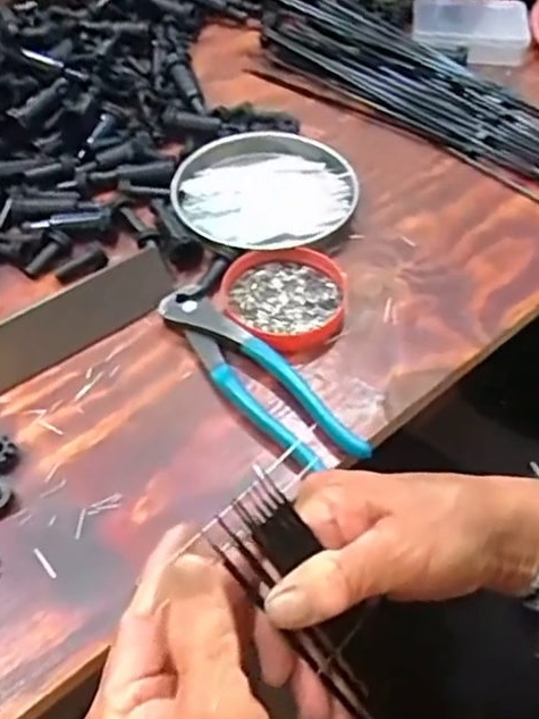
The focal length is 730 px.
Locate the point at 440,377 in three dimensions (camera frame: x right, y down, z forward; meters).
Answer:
(0.107, 0.011, 0.459)

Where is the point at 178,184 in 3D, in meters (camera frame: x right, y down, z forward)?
(-0.069, -0.132, 0.555)

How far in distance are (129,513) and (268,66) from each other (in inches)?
18.37

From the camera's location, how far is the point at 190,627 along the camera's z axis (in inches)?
10.17

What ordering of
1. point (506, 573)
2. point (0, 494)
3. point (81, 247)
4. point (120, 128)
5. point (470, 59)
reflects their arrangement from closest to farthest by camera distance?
point (506, 573), point (0, 494), point (81, 247), point (120, 128), point (470, 59)

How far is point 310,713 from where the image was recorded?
301 millimetres

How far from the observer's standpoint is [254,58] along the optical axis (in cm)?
70.1

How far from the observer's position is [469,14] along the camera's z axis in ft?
2.310

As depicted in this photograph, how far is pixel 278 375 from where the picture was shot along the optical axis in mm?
444

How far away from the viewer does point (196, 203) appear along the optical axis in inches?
22.16

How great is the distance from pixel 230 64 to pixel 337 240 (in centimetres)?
28.5

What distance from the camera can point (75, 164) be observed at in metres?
0.571

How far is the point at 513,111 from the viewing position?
60.7 cm

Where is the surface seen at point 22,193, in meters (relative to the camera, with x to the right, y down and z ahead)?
(-0.184, -0.123, 0.545)

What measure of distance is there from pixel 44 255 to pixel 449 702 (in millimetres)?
428

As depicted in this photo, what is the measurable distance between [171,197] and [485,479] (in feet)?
1.063

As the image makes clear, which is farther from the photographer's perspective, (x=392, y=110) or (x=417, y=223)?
(x=392, y=110)

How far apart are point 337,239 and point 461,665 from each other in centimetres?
31.7

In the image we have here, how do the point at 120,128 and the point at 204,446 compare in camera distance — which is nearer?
the point at 204,446

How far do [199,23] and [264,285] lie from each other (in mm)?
373

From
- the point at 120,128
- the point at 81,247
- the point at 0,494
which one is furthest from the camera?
the point at 120,128

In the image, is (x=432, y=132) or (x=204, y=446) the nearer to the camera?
(x=204, y=446)

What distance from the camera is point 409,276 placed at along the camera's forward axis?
1.673 feet
